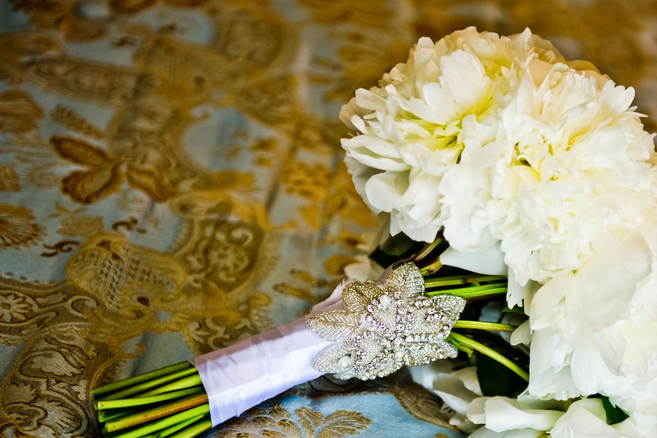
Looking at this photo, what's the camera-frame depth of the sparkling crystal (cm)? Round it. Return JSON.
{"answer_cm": 48}
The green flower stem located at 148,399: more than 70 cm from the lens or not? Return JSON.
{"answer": false}
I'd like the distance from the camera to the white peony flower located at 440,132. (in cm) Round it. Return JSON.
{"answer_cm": 43}
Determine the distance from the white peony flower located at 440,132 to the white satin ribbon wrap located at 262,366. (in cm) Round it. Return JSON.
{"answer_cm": 16}
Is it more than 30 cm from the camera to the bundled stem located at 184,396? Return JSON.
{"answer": true}
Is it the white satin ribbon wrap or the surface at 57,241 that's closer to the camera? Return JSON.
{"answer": "white satin ribbon wrap"}
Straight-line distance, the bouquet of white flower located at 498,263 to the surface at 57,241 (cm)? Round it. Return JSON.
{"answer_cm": 28}
